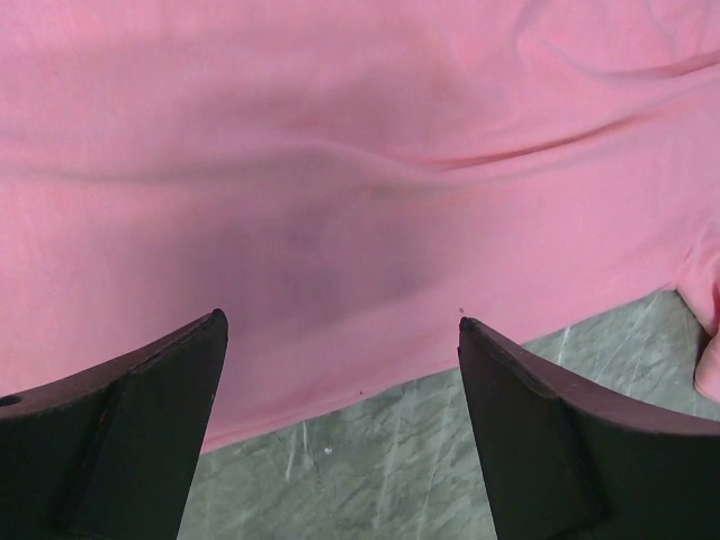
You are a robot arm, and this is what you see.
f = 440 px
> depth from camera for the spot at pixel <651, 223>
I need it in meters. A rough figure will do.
0.26 m
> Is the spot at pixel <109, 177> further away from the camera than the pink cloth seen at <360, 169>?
no
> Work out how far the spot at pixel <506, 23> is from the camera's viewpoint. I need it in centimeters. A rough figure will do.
19 cm
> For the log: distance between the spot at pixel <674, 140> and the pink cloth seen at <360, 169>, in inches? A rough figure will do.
8 in
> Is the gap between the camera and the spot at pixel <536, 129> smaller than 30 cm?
yes
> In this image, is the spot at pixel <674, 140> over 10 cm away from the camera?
yes
